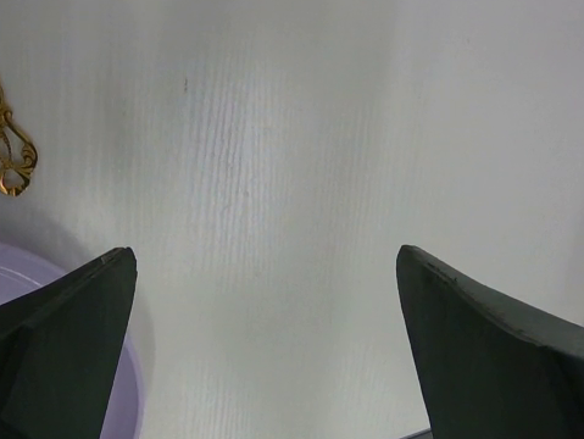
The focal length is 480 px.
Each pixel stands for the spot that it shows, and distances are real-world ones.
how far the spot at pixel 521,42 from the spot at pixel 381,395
Just about 0.272 meters.
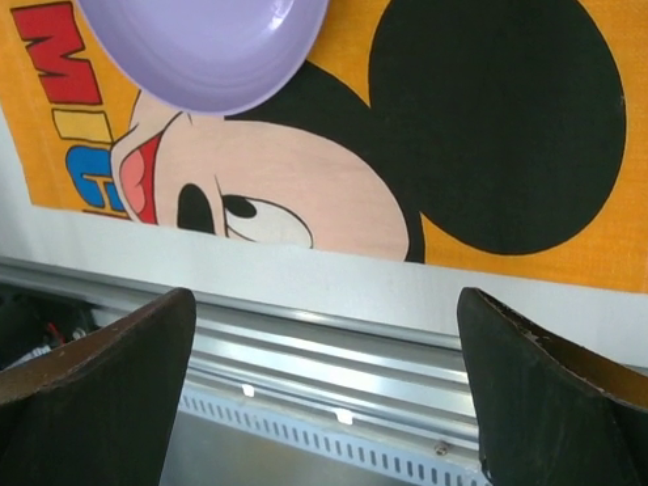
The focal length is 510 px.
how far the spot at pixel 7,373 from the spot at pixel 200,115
Just about 0.303 meters.
